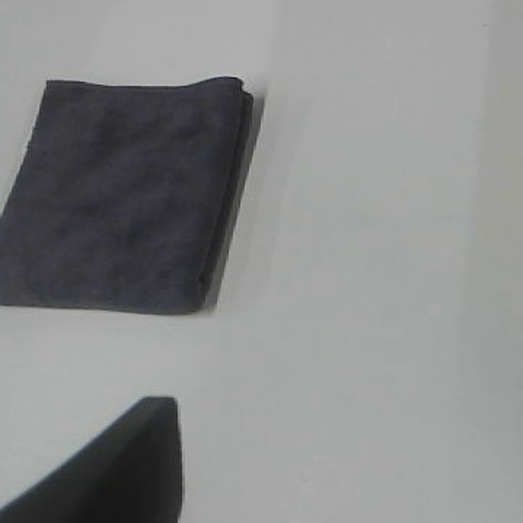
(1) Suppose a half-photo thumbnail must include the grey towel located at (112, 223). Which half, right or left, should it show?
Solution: Left
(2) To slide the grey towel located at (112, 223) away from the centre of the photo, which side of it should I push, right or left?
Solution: Right
